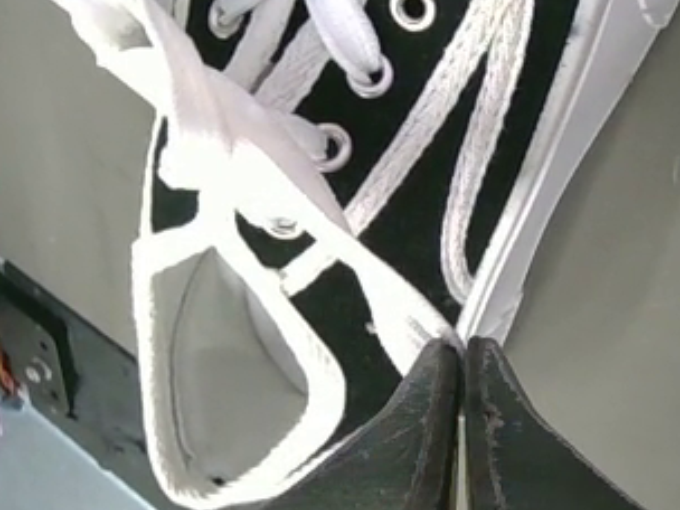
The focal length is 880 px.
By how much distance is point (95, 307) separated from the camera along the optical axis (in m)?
0.43

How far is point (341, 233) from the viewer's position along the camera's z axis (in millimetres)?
157

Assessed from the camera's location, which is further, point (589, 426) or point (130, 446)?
point (130, 446)

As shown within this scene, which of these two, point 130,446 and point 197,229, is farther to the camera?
point 130,446

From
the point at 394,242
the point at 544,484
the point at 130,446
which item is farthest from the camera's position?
the point at 130,446

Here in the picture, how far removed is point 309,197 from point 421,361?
0.128 feet

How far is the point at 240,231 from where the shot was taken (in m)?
0.17

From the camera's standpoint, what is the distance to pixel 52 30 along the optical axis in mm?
330

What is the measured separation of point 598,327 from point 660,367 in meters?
0.02

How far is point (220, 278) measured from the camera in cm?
21.4

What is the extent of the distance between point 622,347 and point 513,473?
0.490 feet

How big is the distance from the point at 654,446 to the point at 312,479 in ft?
0.58

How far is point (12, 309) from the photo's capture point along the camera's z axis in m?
0.48

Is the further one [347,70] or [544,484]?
[347,70]

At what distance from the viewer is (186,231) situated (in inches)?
6.93

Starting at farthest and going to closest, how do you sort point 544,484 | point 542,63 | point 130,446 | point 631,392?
point 130,446, point 631,392, point 542,63, point 544,484

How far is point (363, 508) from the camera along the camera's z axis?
0.08 m

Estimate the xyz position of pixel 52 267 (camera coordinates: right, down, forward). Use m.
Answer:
(-0.134, 0.006, 0.444)

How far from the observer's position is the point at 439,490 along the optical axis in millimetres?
87

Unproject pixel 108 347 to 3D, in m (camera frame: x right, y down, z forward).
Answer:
(-0.110, 0.045, 0.446)

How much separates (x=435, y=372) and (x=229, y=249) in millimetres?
60

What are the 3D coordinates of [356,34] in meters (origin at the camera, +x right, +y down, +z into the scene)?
(0.003, -0.039, 0.155)

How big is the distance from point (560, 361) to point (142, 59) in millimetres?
144
